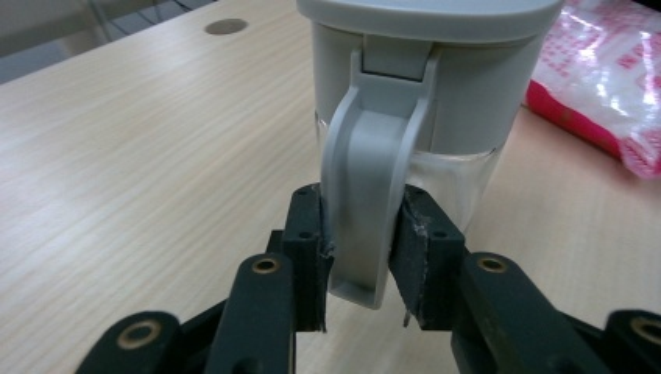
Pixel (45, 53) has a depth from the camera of 66.4 inches.
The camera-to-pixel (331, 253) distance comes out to 3.5 inches.
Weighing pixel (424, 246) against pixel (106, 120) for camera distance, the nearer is pixel (424, 246).
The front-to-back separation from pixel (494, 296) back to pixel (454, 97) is 1.5 inches.
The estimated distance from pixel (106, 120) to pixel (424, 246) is 10.7 inches.
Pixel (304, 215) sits 3.4 inches from the camera.
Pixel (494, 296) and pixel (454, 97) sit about 2.4 inches from each other.
